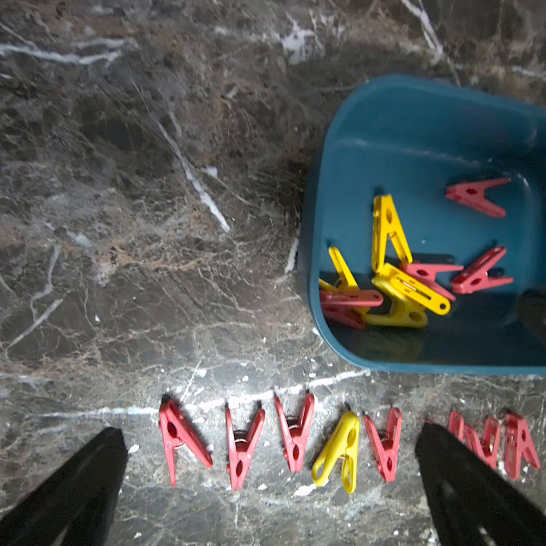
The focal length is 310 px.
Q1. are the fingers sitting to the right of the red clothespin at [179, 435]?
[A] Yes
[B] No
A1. [A]

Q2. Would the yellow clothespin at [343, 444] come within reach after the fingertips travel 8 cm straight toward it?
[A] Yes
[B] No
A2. [B]

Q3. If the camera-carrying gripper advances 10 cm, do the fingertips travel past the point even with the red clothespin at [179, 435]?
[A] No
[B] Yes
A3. [B]

